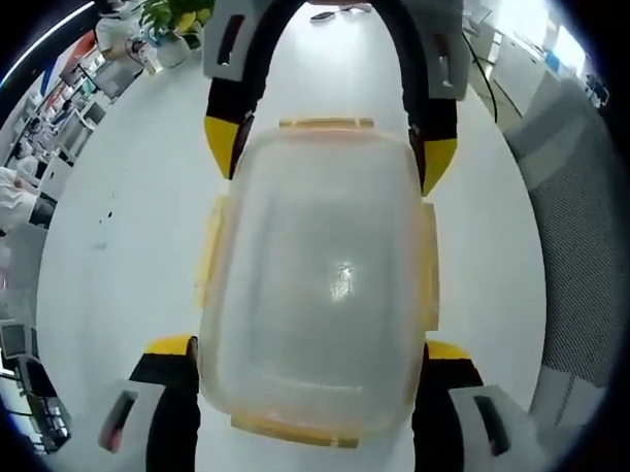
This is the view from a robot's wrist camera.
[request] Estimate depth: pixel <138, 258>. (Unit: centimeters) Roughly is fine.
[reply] Approx. 20 cm
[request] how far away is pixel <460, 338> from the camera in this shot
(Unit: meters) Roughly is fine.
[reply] Approx. 0.14 m
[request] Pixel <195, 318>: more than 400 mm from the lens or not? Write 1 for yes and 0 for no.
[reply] 0
